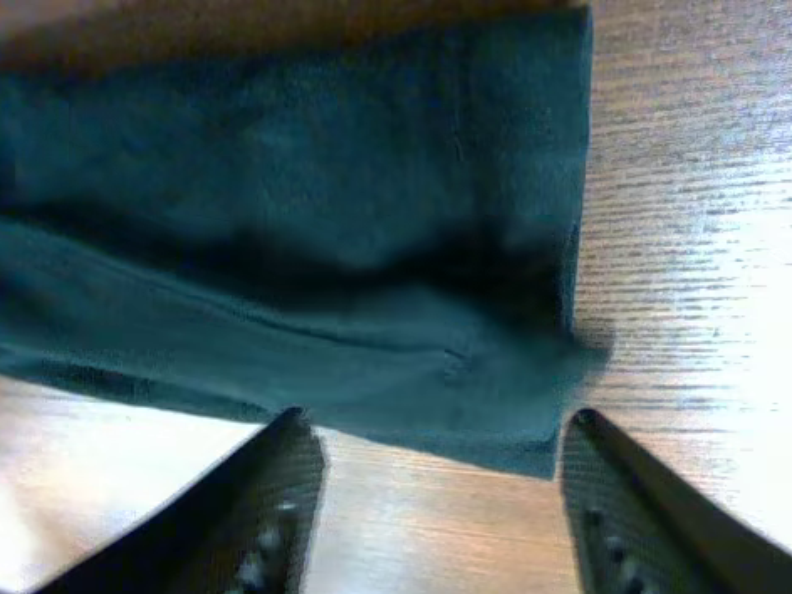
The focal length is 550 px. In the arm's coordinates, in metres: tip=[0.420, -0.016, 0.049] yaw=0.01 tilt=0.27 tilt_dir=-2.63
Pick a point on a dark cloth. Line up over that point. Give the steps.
Dark cloth: pixel (240, 237)
Going straight down, the gripper lands at: (491, 325)
Offset right in the picture ≈ -0.070 m
Offset up in the picture ≈ 0.016 m
Picture right, in the arm's axes = (cos(yaw), sin(yaw)) = (cos(0.01), sin(0.01)) = (1.000, 0.010)
Picture up, in the arm's axes = (-sin(yaw), cos(yaw)) = (-0.010, 1.000)
Move = offset right × picture right + offset up × picture up = -0.070 × (1.000, 0.010) + 0.016 × (-0.010, 1.000) = (-0.070, 0.015) m
New position = tip + move = (0.420, -0.016) + (-0.070, 0.015) = (0.350, -0.001) m
Distance to move = √((-0.070)² + 0.015²) = 0.072 m
Lined up before moving (within 0.02 m)? 0.072 ≥ 0.02, so no
